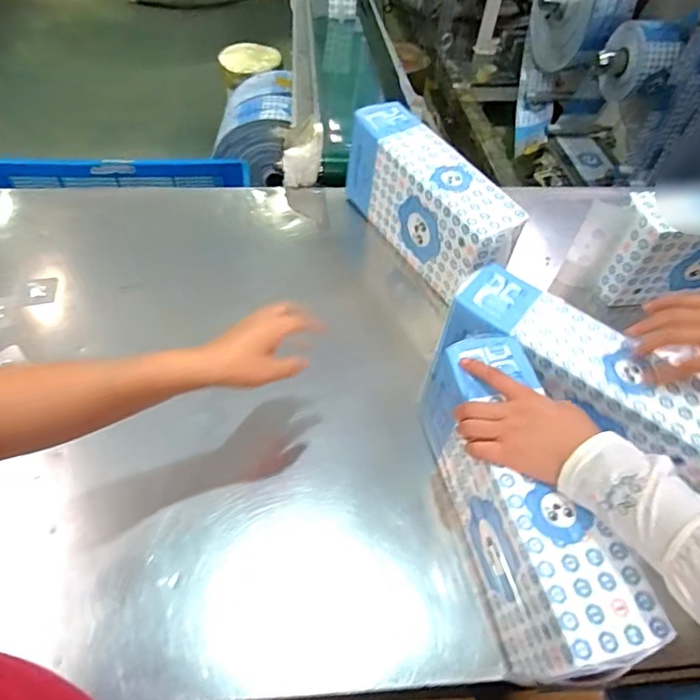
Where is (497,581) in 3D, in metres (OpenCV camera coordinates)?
(0.149, 0.235, 0.515)

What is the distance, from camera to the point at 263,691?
500mm

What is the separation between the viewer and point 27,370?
408 mm

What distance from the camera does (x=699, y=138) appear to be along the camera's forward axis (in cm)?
146.4

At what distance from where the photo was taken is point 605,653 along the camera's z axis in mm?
396

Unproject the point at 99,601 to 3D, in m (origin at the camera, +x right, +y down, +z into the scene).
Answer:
(-0.266, 0.267, 0.533)

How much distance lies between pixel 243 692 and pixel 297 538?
16.1cm

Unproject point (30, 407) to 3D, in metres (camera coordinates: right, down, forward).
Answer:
(-0.260, 0.047, 0.409)

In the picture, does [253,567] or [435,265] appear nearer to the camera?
[253,567]

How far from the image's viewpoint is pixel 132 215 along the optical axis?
952 mm

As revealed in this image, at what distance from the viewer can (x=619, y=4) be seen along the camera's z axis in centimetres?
190.5

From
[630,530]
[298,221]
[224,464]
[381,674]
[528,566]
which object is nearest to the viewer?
[630,530]

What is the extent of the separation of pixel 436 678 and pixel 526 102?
2.533 m

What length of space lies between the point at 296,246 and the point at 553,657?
77.2 centimetres

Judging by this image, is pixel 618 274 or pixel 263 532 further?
pixel 618 274

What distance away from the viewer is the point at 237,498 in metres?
0.614

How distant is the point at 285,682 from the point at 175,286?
0.730 m

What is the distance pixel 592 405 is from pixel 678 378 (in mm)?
88

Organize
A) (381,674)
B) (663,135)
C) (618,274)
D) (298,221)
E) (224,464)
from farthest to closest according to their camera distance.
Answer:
(663,135)
(298,221)
(618,274)
(224,464)
(381,674)

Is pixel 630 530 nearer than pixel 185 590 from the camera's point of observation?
Yes

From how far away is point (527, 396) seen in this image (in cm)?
50.5

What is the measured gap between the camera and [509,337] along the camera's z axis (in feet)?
1.909

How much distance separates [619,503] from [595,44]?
7.321ft
